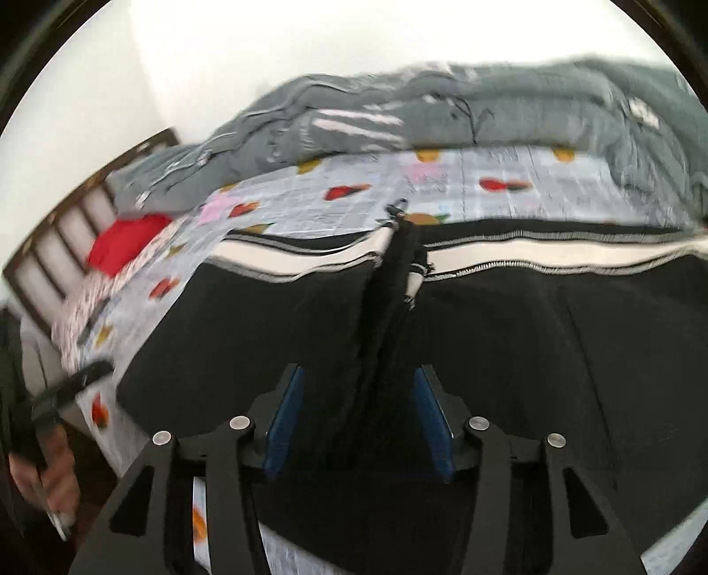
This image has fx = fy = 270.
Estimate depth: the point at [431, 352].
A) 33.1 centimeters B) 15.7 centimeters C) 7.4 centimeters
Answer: B
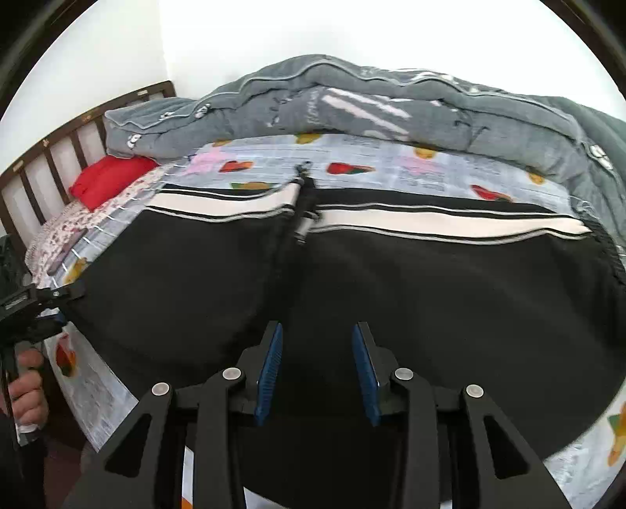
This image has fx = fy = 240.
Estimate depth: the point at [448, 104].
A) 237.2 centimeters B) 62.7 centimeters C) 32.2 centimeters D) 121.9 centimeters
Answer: C
